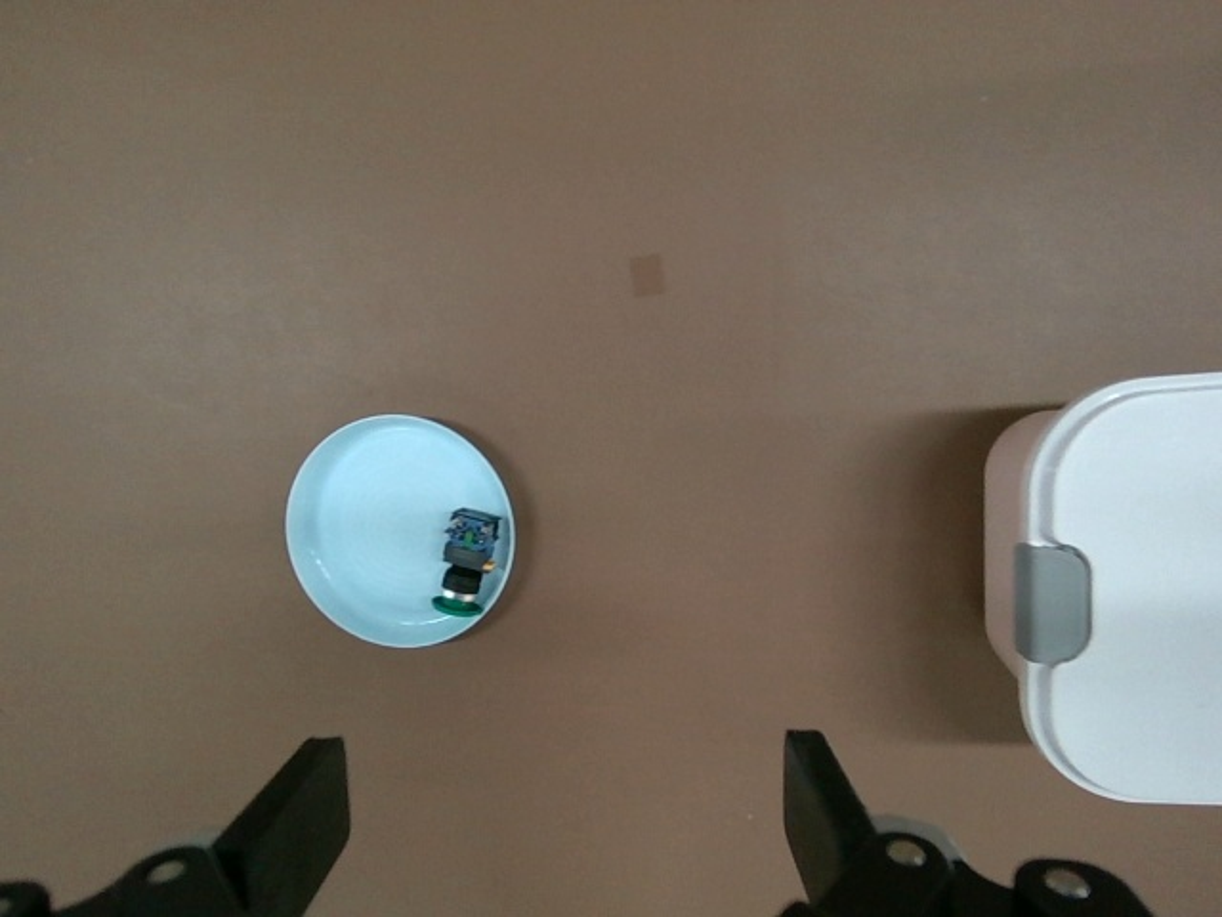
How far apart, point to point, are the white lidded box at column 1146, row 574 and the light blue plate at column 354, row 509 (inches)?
20.9 inches
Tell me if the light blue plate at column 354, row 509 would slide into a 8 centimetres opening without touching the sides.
No
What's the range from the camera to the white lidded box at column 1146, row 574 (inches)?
15.3 inches
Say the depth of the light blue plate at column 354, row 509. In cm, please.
59.1 centimetres
